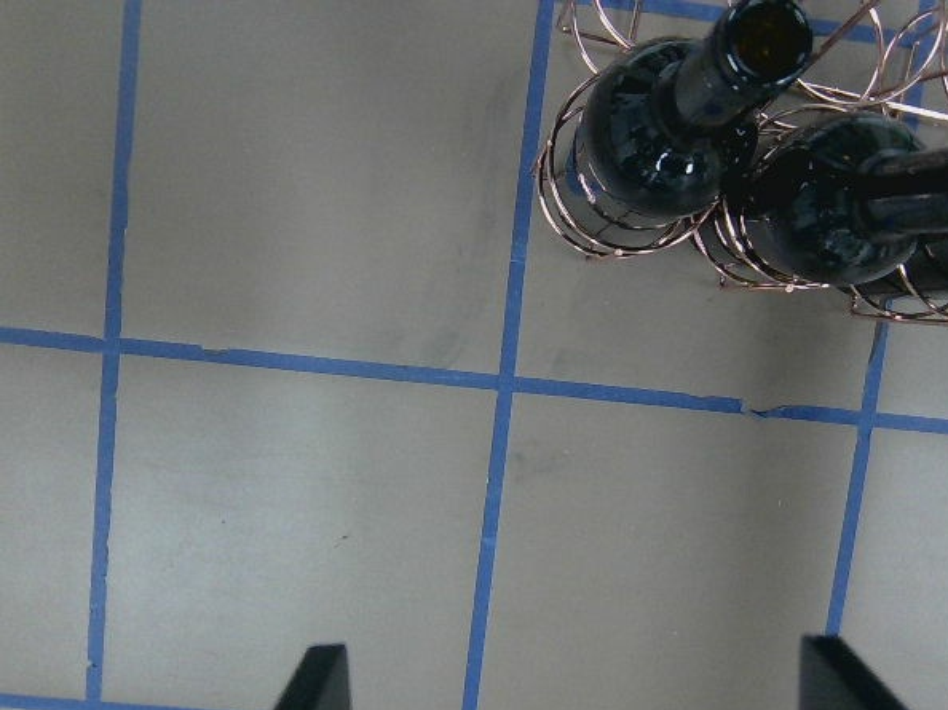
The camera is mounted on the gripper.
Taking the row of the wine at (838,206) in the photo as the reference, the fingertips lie below it.
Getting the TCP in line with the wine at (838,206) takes 116 mm to the right and 116 mm up.
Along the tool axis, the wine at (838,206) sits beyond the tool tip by 141 mm.
